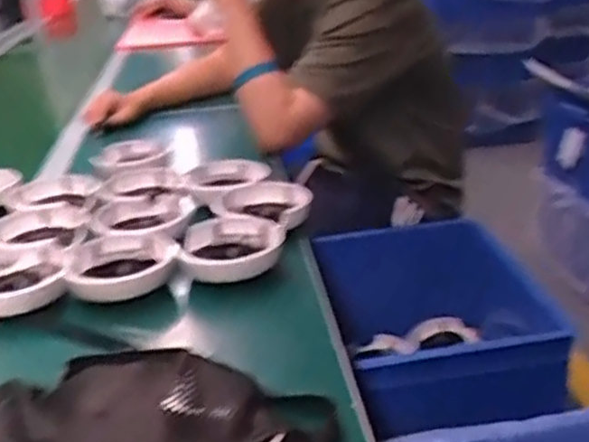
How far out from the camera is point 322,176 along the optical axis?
139.0cm

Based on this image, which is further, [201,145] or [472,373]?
[201,145]

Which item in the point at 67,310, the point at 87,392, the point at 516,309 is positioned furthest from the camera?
the point at 516,309

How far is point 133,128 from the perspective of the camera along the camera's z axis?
163.2cm

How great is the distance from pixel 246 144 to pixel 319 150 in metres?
0.177

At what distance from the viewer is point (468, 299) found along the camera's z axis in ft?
4.493

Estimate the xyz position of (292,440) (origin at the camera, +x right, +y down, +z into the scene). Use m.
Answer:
(-0.002, 0.155, 0.509)

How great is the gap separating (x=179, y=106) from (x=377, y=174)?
454 millimetres

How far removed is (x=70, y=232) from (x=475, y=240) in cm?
70.2

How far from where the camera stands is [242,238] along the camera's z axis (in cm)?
84.9

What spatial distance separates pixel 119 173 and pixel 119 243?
254 millimetres

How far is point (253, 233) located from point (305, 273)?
88 millimetres

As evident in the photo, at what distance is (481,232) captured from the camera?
125.1 centimetres

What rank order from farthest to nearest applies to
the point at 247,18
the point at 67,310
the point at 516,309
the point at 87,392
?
the point at 516,309 > the point at 247,18 > the point at 67,310 > the point at 87,392

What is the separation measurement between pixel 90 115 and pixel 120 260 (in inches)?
28.09

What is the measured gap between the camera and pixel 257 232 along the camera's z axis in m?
0.843

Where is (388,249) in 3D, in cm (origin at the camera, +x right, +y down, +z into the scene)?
(17.7, 5.4, 135.1)

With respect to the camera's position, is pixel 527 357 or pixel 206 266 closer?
pixel 206 266

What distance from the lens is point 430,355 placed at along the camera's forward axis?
956 millimetres

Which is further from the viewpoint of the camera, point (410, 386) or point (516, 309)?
point (516, 309)

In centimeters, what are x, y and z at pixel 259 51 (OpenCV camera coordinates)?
(-5.9, -28.6, 122.5)

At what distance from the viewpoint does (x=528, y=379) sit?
0.971m

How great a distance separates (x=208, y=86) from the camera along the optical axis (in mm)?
1442
